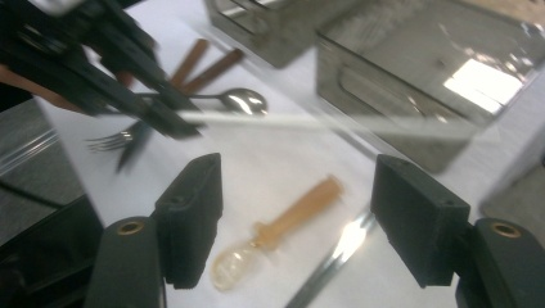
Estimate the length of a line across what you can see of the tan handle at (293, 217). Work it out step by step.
True size ~ 8.4 cm
Endpoints: (254, 243), (341, 186)
Apparent size = sqrt((341 - 254)**2 + (243 - 186)**2) = 104 px
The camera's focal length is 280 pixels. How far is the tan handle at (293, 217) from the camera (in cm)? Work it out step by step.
Distance from the camera = focal length * true size / apparent size = 280 * 8.4 / 104 = 22.6 cm
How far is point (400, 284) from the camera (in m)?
0.203
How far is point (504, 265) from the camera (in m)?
0.055
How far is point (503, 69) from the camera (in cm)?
29.8
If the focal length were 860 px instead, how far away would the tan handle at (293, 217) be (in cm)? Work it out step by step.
Distance from the camera = focal length * true size / apparent size = 860 * 8.4 / 104 = 69.5 cm
